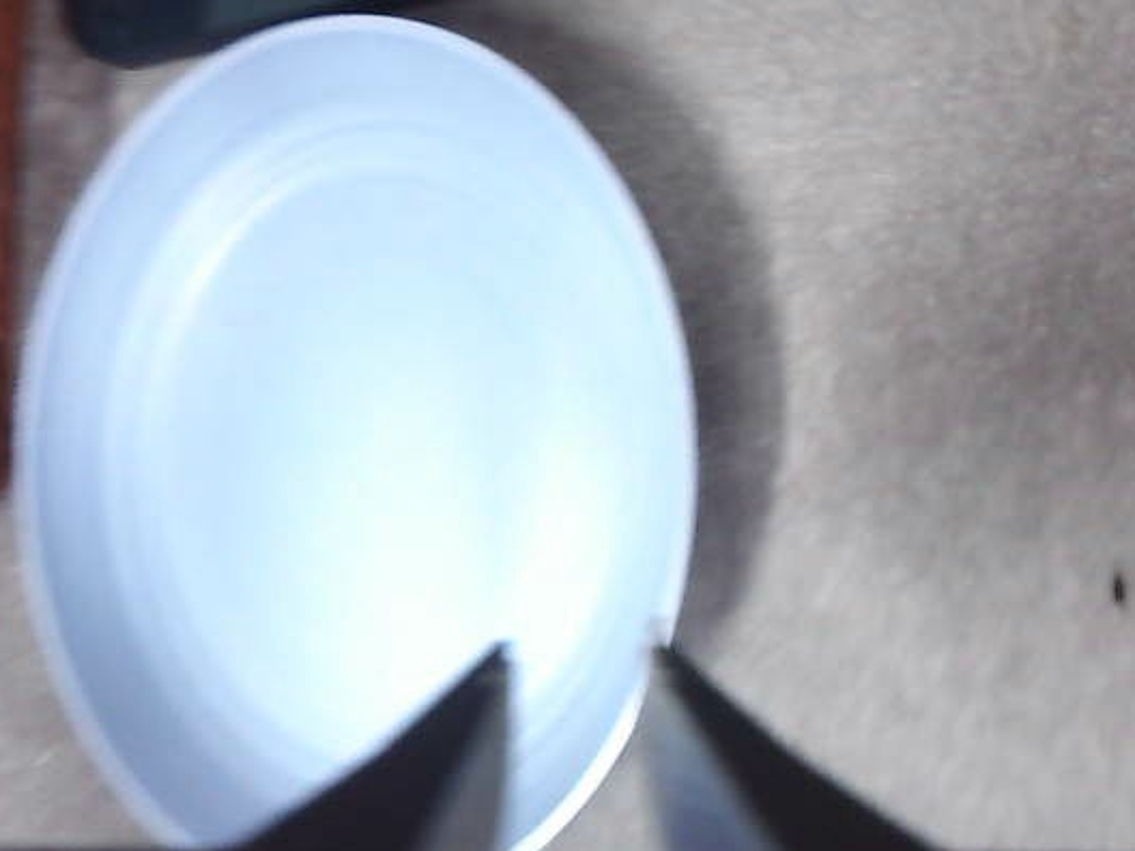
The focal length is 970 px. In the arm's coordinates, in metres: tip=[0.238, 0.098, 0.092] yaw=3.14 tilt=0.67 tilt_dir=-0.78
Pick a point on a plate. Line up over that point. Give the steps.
Plate: pixel (355, 396)
Where the gripper would land: (783, 655)
Offset right in the picture ~ -0.106 m
Offset up in the picture ~ 0.058 m
Picture right, in the arm's axes = (cos(yaw), sin(yaw)) = (cos(3.14), sin(3.14)) = (-1.000, 0.002)
Picture up, in the arm's axes = (-sin(yaw), cos(yaw)) = (-0.002, -1.000)
Move = offset right * picture right + offset up * picture up = -0.106 * (-1.000, 0.002) + 0.058 * (-0.002, -1.000) = (0.106, -0.058) m
Goal = tip + move = (0.238, 0.098) + (0.106, -0.058) = (0.344, 0.040) m
Distance to move = sqrt(0.106**2 + (-0.058)**2) = 0.121 m
Already lined up (within 0.02 m)? 0.121 >= 0.02, so no
